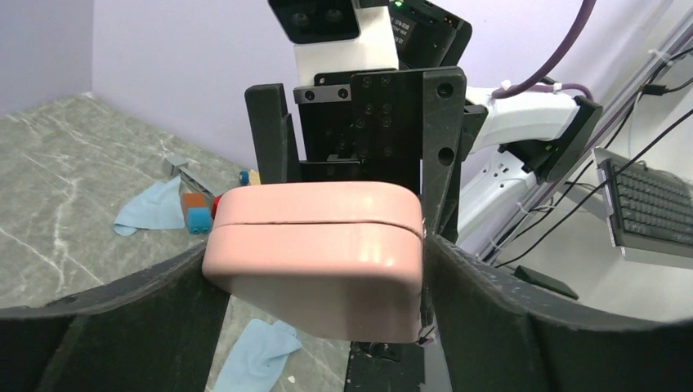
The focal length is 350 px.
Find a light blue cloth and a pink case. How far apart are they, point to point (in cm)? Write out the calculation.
Light blue cloth: at (152, 211), depth ≈ 57.9 cm
Pink case: at (314, 253), depth ≈ 9.8 cm
Gap across the image ≈ 31.0 cm
Depth gap = 57.9 - 9.8 = 48.1 cm
Total distance = √(gap across the image² + depth gap²) = √(31.0² + 48.1²) = 57.2 cm
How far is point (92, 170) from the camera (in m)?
0.604
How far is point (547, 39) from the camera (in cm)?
60.5
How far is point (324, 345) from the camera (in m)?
0.520
